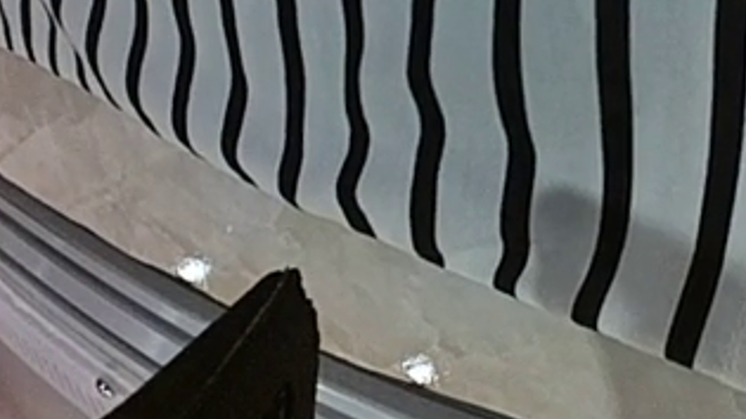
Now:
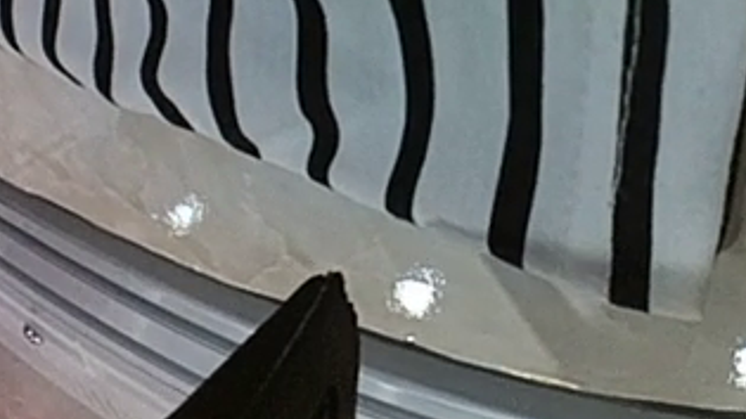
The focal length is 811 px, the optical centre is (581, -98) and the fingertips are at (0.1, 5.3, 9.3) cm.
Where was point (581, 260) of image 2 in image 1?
out of view
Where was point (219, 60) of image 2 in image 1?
[425, 186]
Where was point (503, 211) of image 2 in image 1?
[681, 323]
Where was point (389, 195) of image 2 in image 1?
[576, 307]
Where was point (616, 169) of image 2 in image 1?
out of view
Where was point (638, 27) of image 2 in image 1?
out of view
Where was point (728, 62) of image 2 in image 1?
out of view
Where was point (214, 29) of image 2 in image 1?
[423, 159]
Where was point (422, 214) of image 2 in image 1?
[607, 324]
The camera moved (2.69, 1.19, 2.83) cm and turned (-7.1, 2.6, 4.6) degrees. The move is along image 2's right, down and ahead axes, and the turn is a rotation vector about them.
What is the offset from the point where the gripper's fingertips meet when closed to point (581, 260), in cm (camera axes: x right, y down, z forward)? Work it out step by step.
In image 1: out of view, so can't triangulate
Depth by eye ≈ 10.9 cm
Right of the camera ≈ 0.0 cm
Down from the camera ≈ 5.2 cm
Offset = (right, down, depth) - fingertips = (0.0, 5.2, 10.9) - (0.1, 5.3, 9.3) = (-0.1, -0.1, 1.6) cm
Would closing now pinch that exact spot? maybe
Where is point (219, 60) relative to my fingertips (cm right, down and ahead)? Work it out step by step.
In image 1: (425, 186)
Lens distortion: too large to triangulate
Depth by eye ≈ 12.8 cm
Right of the camera ≈ -6.2 cm
Down from the camera ≈ 2.7 cm
Offset = (right, down, depth) - fingertips = (-6.2, 2.7, 12.8) - (0.1, 5.3, 9.3) = (-6.3, -2.6, 3.5) cm
Would closing now pinch that exact spot? no
